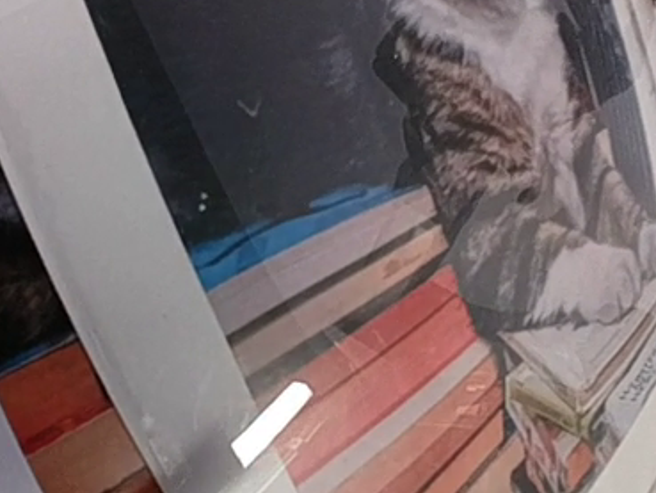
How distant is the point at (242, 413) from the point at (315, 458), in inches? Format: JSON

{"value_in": 0.9}

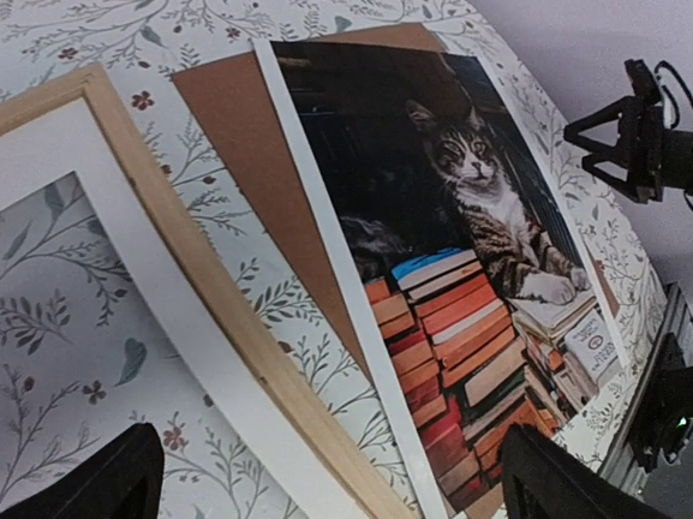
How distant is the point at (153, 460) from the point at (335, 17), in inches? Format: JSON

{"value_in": 15.8}

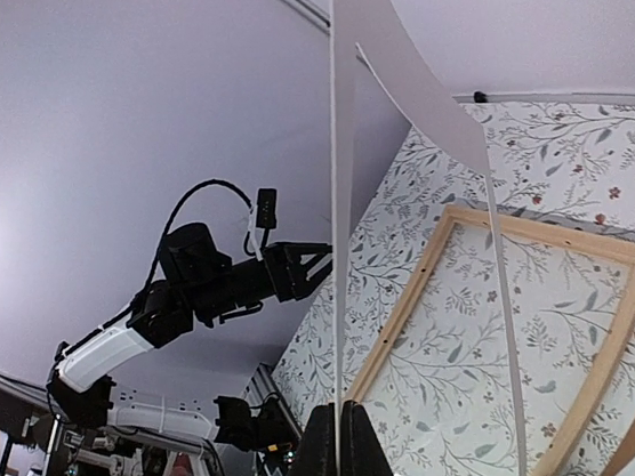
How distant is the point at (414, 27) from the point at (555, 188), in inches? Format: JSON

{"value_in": 14.5}

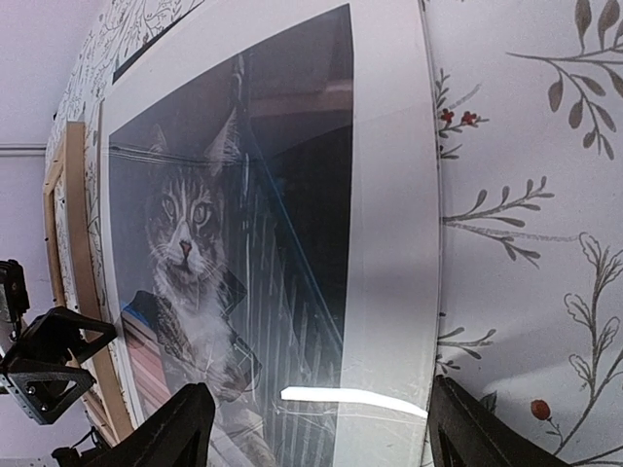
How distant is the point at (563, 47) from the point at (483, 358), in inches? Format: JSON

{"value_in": 3.6}

